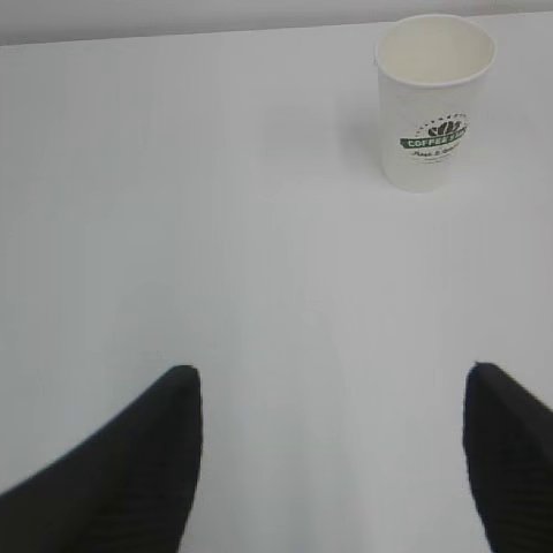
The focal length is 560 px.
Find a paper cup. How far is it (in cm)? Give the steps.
Pixel: (433, 101)
Edges: (378, 86), (473, 116)
Size in the image = √((473 − 378)² + (116 − 86)²) = 100 px
Real size ≈ 7.6 cm
Depth = focal length × real size / size in the image = 560 × 7.6 / 100 = 42.6 cm
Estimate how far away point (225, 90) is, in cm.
56.5
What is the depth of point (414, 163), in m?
0.447
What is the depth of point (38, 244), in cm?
45.0
